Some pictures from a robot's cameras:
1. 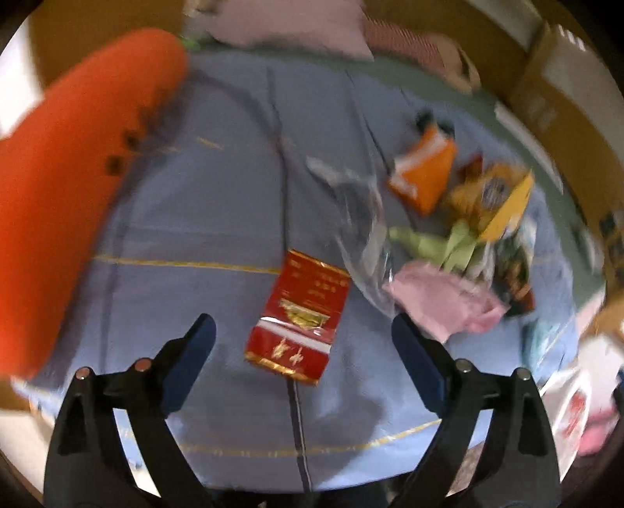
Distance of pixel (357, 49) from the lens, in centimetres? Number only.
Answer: 51.8
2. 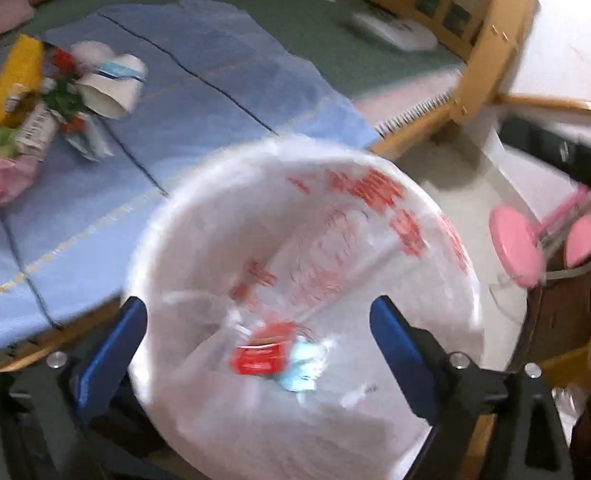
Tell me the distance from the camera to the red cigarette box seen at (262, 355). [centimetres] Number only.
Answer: 30.1
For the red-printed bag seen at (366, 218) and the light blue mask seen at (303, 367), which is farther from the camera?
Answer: light blue mask
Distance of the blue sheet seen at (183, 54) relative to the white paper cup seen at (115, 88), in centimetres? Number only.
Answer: 17.8
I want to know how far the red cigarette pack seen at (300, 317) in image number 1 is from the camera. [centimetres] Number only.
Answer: 17.1
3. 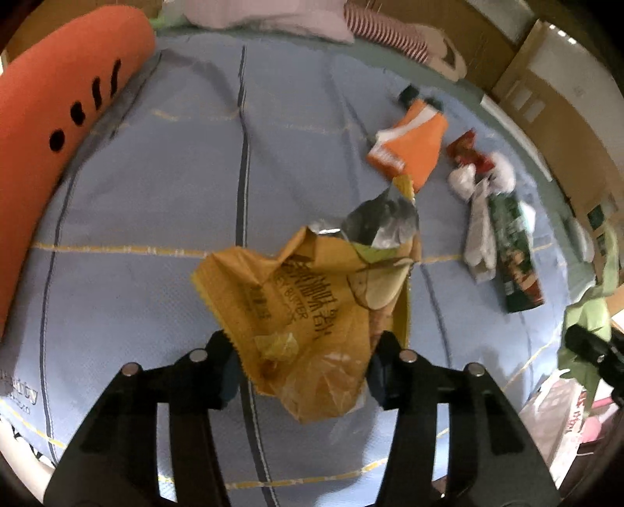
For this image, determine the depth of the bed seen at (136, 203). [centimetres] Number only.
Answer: 14.9
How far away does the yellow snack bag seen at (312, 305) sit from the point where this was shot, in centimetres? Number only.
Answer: 8.5
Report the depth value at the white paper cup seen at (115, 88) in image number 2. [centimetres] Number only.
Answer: 27.1
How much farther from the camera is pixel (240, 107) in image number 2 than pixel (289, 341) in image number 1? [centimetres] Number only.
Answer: 20.1
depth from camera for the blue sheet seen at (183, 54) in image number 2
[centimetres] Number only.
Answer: 39.3
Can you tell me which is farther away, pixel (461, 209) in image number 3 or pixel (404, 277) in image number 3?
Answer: pixel (461, 209) in image number 3
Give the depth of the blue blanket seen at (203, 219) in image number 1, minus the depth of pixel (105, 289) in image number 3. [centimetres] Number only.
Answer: 9.7
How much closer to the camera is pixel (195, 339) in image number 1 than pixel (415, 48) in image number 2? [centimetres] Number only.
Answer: 60.8
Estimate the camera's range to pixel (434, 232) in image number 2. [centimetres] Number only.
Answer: 25.8
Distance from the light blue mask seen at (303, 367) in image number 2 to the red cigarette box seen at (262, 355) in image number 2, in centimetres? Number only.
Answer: 7.6
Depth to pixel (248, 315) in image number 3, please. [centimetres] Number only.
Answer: 8.3
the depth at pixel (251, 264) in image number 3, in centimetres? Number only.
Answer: 7.5
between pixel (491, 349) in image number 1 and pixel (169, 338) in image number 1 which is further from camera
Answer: pixel (491, 349) in image number 1
